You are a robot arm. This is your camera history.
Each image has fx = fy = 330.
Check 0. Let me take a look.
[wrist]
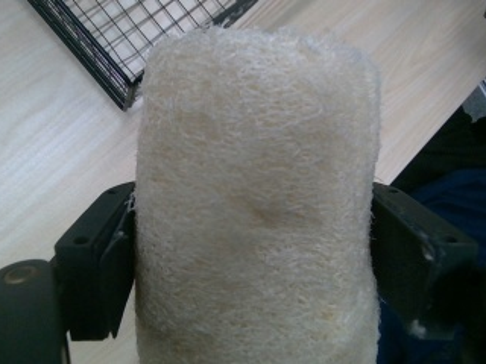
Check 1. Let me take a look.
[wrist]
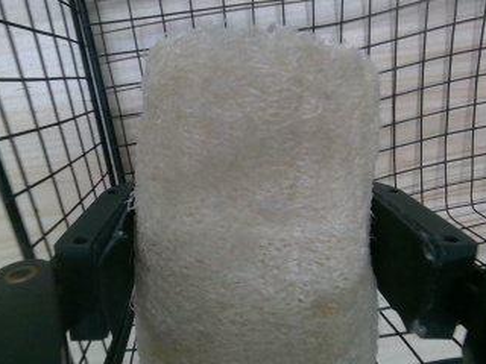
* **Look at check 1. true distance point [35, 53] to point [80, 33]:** 22 mm.
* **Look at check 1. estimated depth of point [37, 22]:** 130 mm.
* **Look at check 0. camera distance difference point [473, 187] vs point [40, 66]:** 197 mm.
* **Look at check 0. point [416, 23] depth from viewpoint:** 336 mm.
